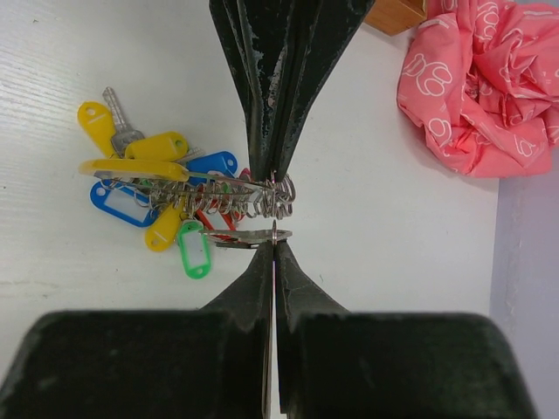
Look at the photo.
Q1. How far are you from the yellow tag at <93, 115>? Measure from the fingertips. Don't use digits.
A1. Seventeen centimetres.

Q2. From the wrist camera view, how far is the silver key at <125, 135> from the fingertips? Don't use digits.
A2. Sixteen centimetres.

